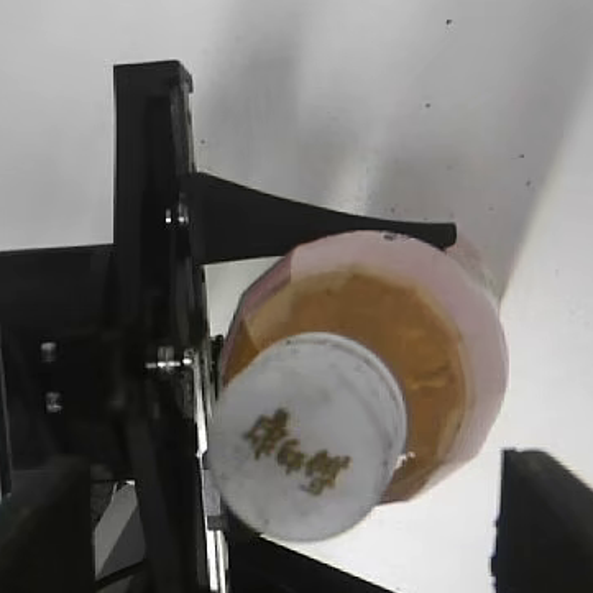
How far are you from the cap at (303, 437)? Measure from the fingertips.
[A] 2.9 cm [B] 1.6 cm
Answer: B
